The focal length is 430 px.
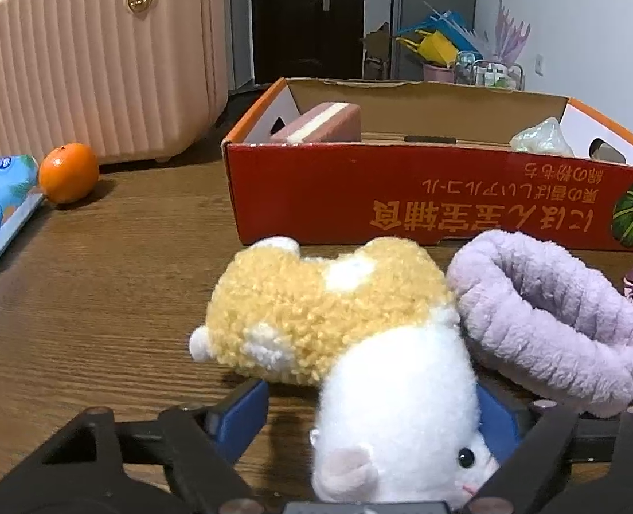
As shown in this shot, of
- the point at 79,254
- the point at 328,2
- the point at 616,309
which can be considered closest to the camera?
the point at 616,309

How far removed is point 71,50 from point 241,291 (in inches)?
14.02

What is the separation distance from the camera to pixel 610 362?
124 millimetres

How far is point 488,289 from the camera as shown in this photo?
15.6 cm

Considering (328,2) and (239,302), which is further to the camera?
(328,2)

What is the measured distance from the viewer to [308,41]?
4199 millimetres

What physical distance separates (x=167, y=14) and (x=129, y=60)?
5.7cm

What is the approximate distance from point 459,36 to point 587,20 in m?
1.07

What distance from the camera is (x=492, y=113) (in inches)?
16.58

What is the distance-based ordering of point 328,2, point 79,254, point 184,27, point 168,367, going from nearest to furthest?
point 168,367 < point 79,254 < point 184,27 < point 328,2

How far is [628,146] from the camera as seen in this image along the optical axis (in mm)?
294

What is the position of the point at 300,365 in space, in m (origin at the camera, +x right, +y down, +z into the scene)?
(-0.006, 0.039, 0.150)

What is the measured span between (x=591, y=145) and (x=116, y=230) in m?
0.44

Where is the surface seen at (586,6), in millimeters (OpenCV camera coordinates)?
(861, -863, 1036)

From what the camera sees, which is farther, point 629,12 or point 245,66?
point 245,66

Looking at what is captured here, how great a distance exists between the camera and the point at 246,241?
278 millimetres

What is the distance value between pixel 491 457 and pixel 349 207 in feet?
0.58

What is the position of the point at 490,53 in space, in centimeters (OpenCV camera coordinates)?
(94.6, -117.0, 208.8)

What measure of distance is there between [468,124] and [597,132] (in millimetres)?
142

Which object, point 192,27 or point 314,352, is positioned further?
point 192,27

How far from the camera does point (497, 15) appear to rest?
1.95m

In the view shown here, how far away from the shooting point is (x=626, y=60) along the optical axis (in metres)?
0.88

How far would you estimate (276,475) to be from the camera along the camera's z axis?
145 millimetres
